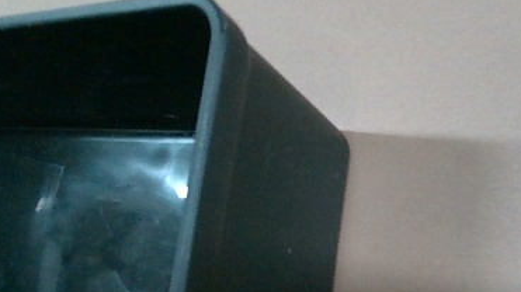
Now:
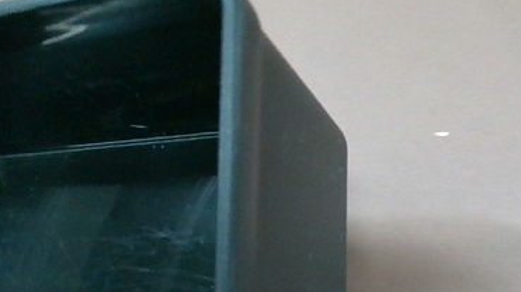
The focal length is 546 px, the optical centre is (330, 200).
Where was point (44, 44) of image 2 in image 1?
moved
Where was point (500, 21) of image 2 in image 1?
out of view
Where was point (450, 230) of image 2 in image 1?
out of view
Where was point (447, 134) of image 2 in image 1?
out of view
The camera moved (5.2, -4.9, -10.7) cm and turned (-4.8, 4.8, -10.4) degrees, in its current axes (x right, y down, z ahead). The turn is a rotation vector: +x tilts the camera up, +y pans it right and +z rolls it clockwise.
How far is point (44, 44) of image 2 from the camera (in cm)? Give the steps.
Match in image 1: it moved, so can't triangulate
Estimated depth ≈ 14.4 cm
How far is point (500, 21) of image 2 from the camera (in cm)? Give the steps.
Match in image 1: out of view, so can't triangulate
Estimated depth ≈ 29.3 cm
